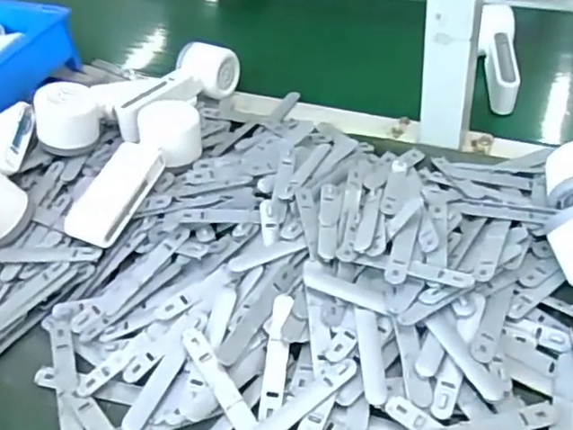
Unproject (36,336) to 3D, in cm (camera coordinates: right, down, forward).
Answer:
(-20.2, 9.8, 47.0)

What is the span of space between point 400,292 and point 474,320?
0.055 meters

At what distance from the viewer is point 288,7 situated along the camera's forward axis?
78.43 inches

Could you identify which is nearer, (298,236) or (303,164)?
(298,236)

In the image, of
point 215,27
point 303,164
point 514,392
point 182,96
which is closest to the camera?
point 514,392

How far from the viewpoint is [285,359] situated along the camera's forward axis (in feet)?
1.376

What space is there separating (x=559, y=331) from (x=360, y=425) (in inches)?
6.44

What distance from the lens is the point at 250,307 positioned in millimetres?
429

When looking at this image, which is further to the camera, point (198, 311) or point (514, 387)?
point (198, 311)

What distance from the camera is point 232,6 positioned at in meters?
1.948

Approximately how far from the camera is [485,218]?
1.601ft

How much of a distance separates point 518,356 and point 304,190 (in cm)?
21.5

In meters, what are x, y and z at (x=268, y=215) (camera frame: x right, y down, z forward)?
(-0.016, 0.000, 0.492)

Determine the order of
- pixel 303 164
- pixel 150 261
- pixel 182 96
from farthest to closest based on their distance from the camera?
pixel 182 96 → pixel 303 164 → pixel 150 261

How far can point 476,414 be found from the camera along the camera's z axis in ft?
1.250

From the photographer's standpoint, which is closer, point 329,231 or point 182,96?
point 329,231

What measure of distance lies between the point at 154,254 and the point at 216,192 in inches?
3.05

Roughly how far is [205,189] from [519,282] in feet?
0.907

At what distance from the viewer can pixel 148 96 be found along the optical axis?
615 millimetres

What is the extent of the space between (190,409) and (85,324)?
124mm

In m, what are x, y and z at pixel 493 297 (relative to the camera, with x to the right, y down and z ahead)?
(0.154, 0.061, 0.433)

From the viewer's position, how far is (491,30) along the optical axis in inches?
27.06

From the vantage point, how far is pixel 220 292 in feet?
1.471
